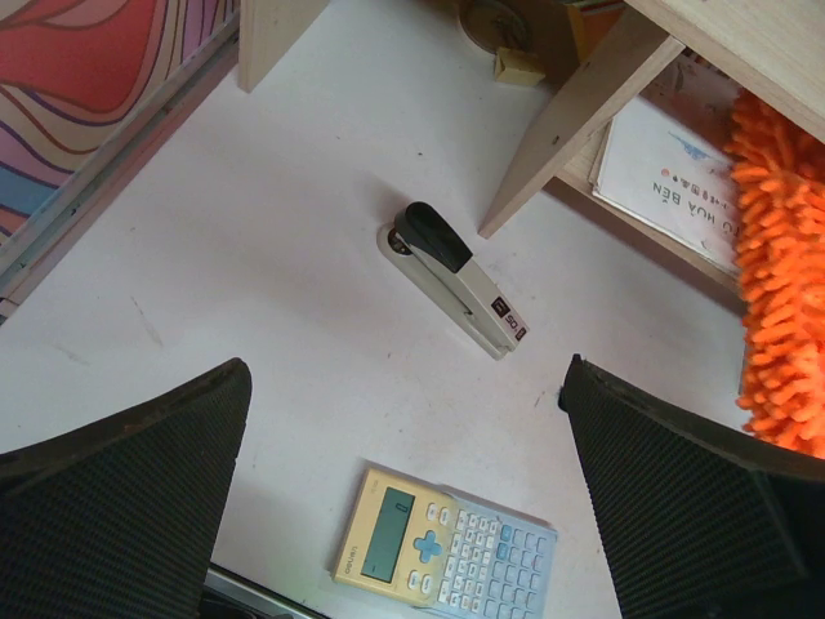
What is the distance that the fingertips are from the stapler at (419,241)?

25.9 cm

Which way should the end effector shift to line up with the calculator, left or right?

right

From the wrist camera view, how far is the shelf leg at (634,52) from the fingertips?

28.0 cm

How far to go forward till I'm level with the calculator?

1.4 cm

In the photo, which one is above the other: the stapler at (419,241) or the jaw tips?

the stapler at (419,241)

